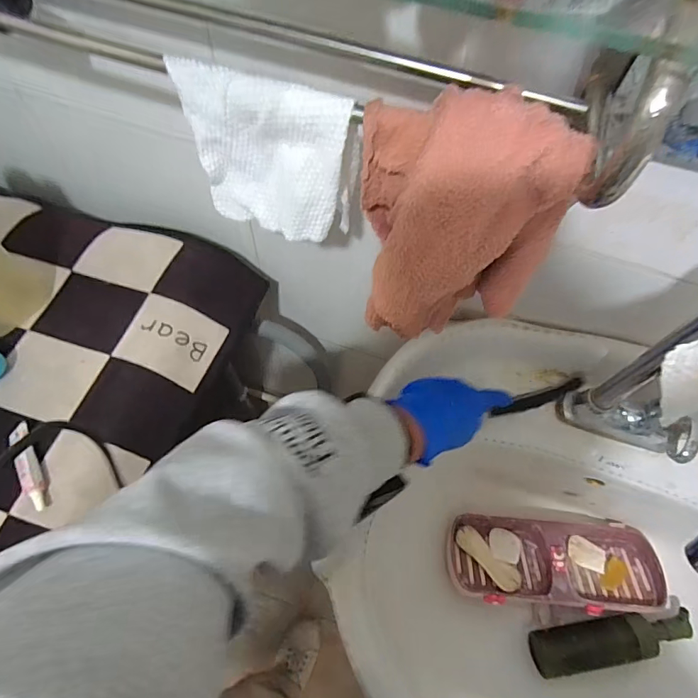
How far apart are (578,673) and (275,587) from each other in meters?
0.715

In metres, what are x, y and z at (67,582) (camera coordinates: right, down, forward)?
(-0.107, 0.089, 0.165)

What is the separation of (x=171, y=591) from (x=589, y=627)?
1.741 ft

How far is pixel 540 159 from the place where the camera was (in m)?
0.225

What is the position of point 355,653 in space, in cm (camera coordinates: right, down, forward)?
(0.7, 29.4, 42.1)

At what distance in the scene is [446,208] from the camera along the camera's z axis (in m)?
0.246

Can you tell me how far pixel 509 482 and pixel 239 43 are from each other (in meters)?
0.568

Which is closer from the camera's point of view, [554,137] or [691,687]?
[554,137]

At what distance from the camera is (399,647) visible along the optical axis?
1.473 ft

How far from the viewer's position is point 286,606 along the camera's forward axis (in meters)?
1.017

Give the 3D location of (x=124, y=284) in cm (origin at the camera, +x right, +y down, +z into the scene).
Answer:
(-24.9, -7.2, 48.4)

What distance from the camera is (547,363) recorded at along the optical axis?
0.521 m

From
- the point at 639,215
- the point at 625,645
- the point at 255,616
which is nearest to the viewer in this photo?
the point at 639,215

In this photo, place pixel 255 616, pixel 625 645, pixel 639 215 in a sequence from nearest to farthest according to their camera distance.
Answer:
pixel 639 215, pixel 625 645, pixel 255 616

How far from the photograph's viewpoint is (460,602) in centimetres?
51.5

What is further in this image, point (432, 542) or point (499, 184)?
point (432, 542)

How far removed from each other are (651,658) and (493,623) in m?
0.168

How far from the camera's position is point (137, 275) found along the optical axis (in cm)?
49.0

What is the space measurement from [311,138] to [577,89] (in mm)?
169

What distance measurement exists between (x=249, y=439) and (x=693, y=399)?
0.236 meters

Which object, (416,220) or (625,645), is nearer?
(416,220)

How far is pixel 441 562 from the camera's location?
53.0 cm

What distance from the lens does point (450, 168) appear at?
0.771 feet
